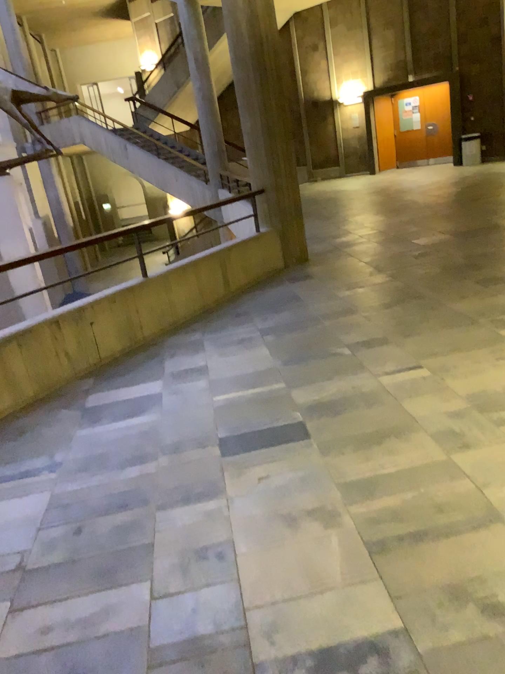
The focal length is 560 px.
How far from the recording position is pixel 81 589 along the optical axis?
77.6 inches

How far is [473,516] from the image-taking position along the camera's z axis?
200 cm

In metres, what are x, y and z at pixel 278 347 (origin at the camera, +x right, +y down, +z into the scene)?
(0.19, 0.13, 3.93)

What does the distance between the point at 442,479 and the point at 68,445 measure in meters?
1.95

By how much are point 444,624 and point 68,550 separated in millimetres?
1400

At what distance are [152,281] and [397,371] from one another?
2.31 meters

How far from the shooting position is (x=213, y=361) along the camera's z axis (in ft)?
12.8

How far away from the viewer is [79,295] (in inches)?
166

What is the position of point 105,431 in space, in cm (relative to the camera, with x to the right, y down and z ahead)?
(-82, 57, 314)

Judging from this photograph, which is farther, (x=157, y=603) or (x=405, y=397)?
(x=405, y=397)

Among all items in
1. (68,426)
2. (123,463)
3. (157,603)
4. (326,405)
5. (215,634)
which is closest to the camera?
(215,634)

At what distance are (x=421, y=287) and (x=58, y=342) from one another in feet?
9.61

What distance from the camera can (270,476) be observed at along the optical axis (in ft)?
8.07

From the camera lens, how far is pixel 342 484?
231 centimetres

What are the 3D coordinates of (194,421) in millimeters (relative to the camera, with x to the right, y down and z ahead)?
(-314, 507, 3100)

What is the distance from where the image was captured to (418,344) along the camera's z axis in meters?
3.56

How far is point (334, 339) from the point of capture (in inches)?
153

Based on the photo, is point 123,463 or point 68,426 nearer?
point 123,463

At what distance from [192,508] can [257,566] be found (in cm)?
47

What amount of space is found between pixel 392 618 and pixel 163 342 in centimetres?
317

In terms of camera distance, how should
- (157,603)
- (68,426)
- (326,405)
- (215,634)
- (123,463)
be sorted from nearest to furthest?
(215,634), (157,603), (123,463), (326,405), (68,426)

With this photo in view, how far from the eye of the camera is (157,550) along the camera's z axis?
210 centimetres
